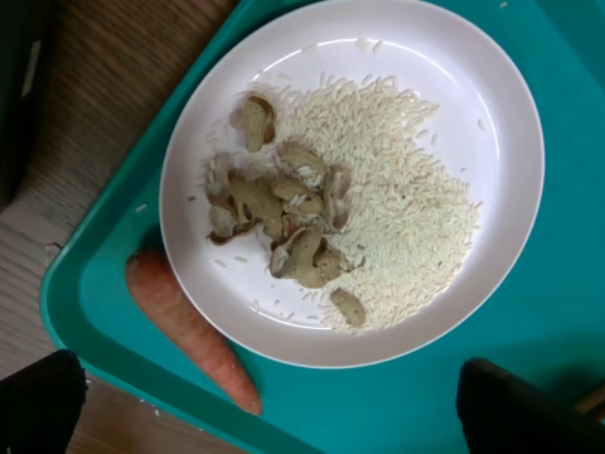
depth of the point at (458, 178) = 219 millimeters
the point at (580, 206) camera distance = 244 millimeters
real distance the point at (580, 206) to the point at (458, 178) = 83 millimeters
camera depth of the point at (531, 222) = 214 millimeters
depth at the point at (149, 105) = 187 millimeters
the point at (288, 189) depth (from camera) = 190 millimeters
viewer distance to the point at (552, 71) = 211 millimeters
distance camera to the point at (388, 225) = 208 millimeters
